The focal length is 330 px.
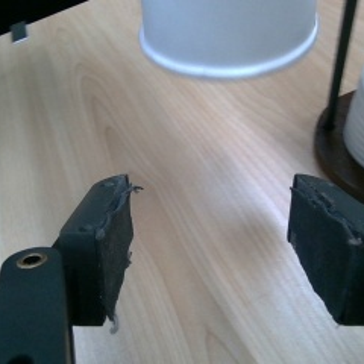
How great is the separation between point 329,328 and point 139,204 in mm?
137

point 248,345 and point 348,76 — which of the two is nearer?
point 248,345

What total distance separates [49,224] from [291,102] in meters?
0.207

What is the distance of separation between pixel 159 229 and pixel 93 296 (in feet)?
0.461

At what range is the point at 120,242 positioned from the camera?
9.0 cm

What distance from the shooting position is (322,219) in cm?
8.4

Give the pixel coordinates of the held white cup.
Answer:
(228, 34)

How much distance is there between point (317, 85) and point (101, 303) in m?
0.256

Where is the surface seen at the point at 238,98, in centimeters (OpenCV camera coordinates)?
(4.8, -7.1, 27.7)

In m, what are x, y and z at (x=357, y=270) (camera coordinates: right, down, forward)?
(0.039, 0.020, 0.072)

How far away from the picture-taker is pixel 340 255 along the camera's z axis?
0.249ft

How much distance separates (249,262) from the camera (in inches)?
7.54

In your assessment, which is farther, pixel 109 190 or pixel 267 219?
pixel 267 219

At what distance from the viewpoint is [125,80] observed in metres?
0.320

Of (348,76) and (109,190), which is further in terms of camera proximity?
(348,76)

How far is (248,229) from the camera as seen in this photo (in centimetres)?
20.4

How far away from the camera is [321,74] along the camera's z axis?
0.275m

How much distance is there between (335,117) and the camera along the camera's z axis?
229 millimetres
